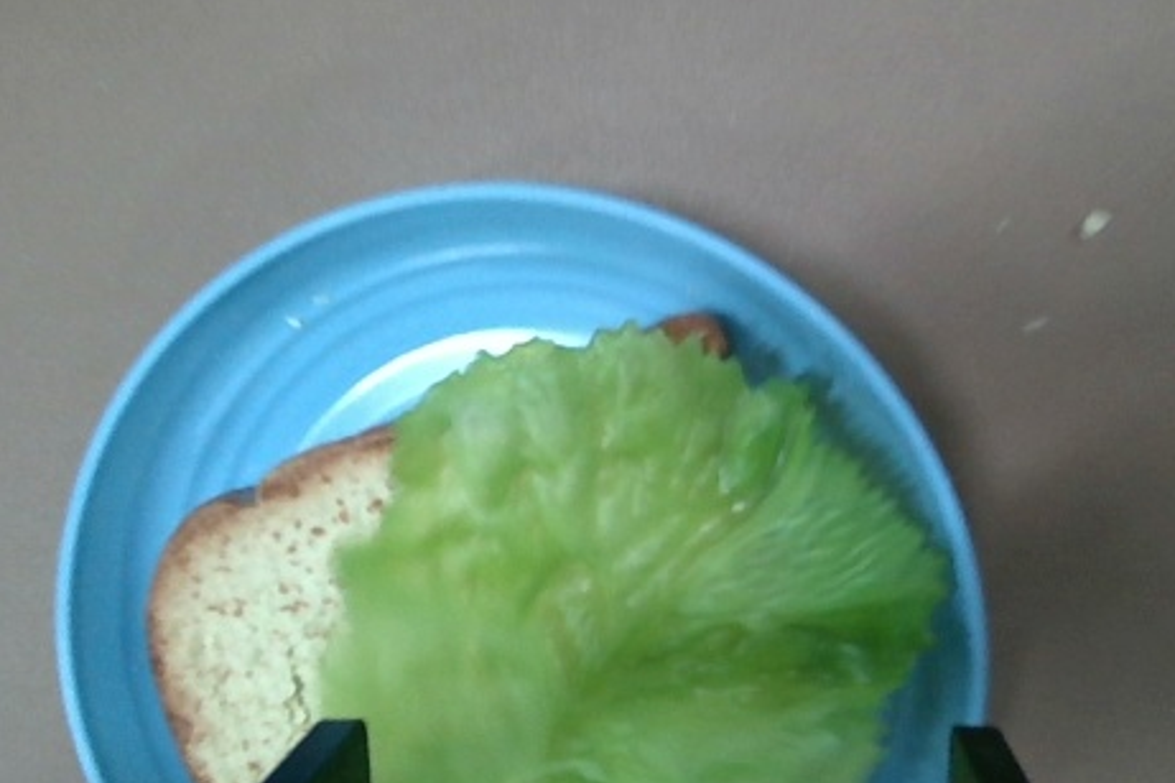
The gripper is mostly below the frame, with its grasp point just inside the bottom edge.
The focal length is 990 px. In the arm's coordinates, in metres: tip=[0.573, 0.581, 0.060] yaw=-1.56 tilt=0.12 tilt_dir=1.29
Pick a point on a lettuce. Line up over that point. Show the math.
Lettuce: at (630, 618)
Where the gripper would land: (687, 704)
Error right in the picture ~ -0.011 m
Error up in the picture ~ 0.016 m
Picture right, in the arm's axes = (cos(yaw), sin(yaw)) = (cos(-1.56), sin(-1.56)) = (0.011, -1.000)
Picture up, in the arm's axes = (-sin(yaw), cos(yaw)) = (1.000, 0.011)
Move = error right * picture right + error up * picture up = -0.011 * (0.011, -1.000) + 0.016 * (1.000, 0.011) = (0.016, 0.011) m
New position = tip + move = (0.573, 0.581) + (0.016, 0.011) = (0.589, 0.592) m
Length of the move = sqrt(0.016**2 + 0.011**2) = 0.019 m
Lined up before the move (within 0.02 m)? 0.019 < 0.02, so yes
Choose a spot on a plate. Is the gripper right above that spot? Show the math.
Plate: at (182, 399)
Where the gripper would land: (687, 704)
Error right in the picture ~ -0.115 m
Error up in the picture ~ 0.055 m
Picture right, in the arm's axes = (cos(yaw), sin(yaw)) = (cos(-1.56), sin(-1.56)) = (0.011, -1.000)
Picture up, in the arm's axes = (-sin(yaw), cos(yaw)) = (1.000, 0.011)
Move = error right * picture right + error up * picture up = -0.115 * (0.011, -1.000) + 0.055 * (1.000, 0.011) = (0.054, 0.116) m
New position = tip + move = (0.573, 0.581) + (0.054, 0.116) = (0.627, 0.697) m
Length of the move = sqrt(0.054**2 + 0.116**2) = 0.128 m
Lined up (within 0.02 m)? 0.128 >= 0.02, so no
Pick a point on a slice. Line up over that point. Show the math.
Slice: at (253, 595)
Where the gripper would land: (687, 704)
Error right in the picture ~ -0.097 m
Error up in the picture ~ 0.013 m
Picture right, in the arm's axes = (cos(yaw), sin(yaw)) = (cos(-1.56), sin(-1.56)) = (0.011, -1.000)
Picture up, in the arm's axes = (-sin(yaw), cos(yaw)) = (1.000, 0.011)
Move = error right * picture right + error up * picture up = -0.097 * (0.011, -1.000) + 0.013 * (1.000, 0.011) = (0.012, 0.097) m
New position = tip + move = (0.573, 0.581) + (0.012, 0.097) = (0.585, 0.678) m
Length of the move = sqrt(0.012**2 + 0.097**2) = 0.098 m
Lined up before the move (within 0.02 m)? 0.098 >= 0.02, so no
